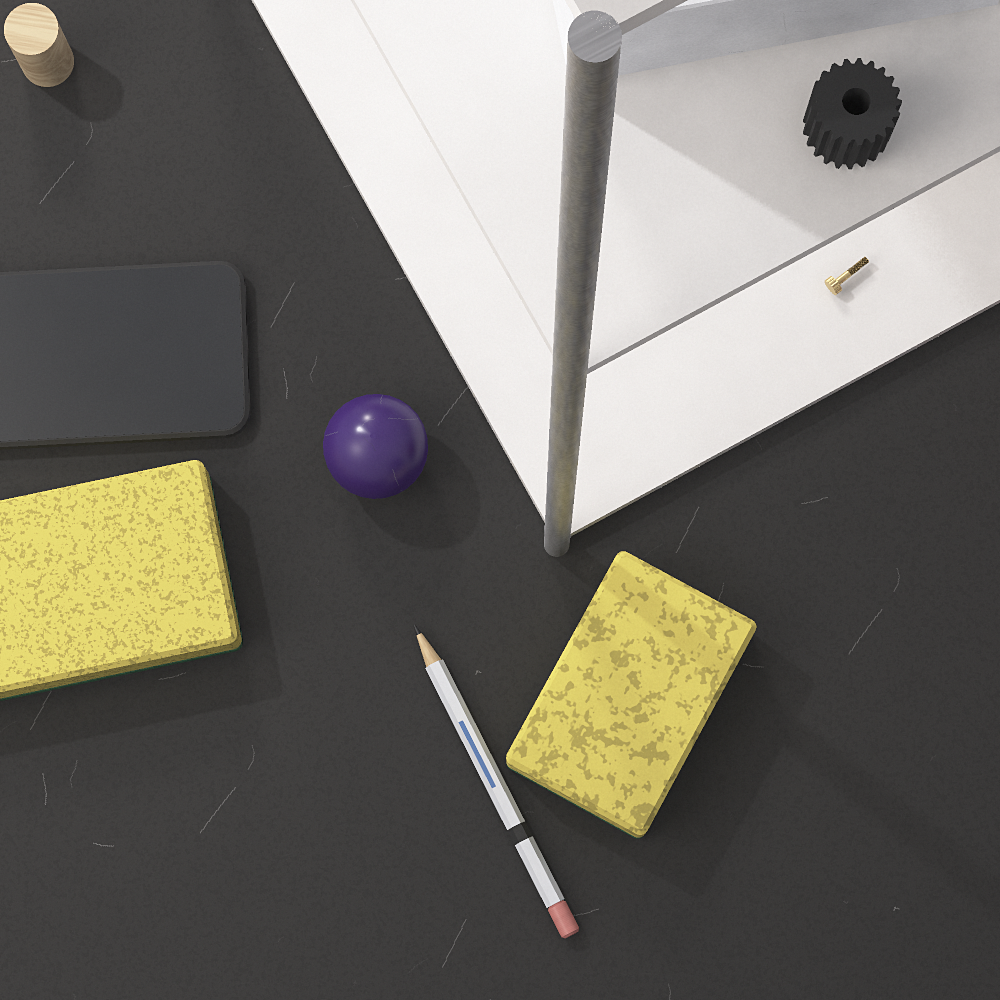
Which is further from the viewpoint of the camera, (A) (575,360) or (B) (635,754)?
(B) (635,754)

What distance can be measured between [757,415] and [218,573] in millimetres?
215

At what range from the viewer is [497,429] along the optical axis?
1076 mm

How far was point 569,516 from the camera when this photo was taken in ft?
3.260

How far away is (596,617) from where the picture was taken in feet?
3.422

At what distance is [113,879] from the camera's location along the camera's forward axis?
105.5 centimetres

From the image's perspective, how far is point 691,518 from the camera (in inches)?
42.41

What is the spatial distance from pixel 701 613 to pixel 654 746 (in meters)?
0.053

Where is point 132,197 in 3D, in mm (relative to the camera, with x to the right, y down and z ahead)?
(-145, -119, 1101)

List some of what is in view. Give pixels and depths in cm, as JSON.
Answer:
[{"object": "ball", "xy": [375, 446], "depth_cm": 104.3}, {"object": "sponge", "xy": [630, 694], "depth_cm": 103.8}]

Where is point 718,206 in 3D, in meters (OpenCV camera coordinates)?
(0.062, -0.083, 0.796)

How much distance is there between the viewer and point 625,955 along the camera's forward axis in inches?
41.27

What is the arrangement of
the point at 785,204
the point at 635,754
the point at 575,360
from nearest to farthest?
the point at 575,360 → the point at 785,204 → the point at 635,754

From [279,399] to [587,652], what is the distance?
15.9cm

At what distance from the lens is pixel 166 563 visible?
1.049 metres

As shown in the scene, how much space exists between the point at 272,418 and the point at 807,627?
221mm

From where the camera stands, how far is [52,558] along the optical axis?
1049 mm

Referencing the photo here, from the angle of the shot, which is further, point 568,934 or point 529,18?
point 568,934
